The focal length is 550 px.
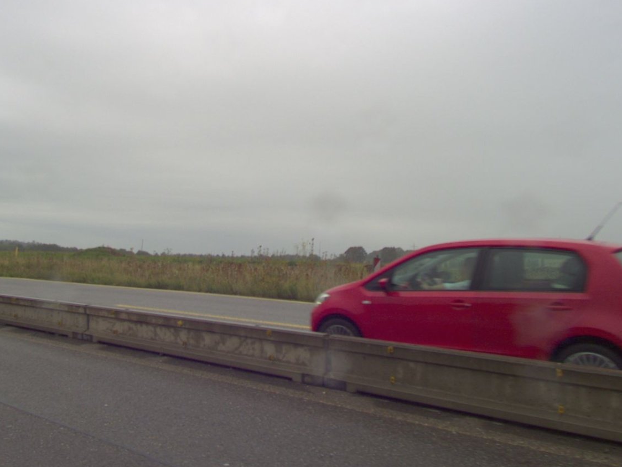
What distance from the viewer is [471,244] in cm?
578

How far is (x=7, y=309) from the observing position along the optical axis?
8868mm

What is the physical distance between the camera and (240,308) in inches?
476

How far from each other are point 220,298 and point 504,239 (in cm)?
970

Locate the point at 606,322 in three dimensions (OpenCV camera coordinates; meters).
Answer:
(2.42, 0.73, 5.10)

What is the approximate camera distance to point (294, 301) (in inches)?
591

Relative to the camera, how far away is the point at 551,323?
5.33m

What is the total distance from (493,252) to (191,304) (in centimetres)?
830

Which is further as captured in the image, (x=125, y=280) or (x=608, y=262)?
(x=125, y=280)

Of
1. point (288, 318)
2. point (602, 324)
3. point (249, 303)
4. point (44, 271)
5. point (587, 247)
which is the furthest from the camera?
point (44, 271)

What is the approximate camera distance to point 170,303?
12.9 m

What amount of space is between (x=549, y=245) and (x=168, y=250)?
31.0 meters

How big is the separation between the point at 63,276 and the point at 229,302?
11563 millimetres

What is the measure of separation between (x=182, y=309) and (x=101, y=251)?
53885 mm

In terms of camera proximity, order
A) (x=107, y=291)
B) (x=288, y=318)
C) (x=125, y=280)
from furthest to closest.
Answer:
1. (x=125, y=280)
2. (x=107, y=291)
3. (x=288, y=318)

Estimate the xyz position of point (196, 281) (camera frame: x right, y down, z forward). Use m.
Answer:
(-4.23, 1.72, 19.89)

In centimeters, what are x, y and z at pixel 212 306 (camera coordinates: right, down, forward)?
(-224, 160, 1227)

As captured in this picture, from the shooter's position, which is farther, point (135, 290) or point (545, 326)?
point (135, 290)

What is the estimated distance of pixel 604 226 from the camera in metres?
5.18

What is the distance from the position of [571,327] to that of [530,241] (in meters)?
0.80

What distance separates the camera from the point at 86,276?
66.6 feet

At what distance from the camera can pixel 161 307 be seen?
39.3ft

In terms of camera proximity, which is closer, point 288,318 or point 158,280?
point 288,318
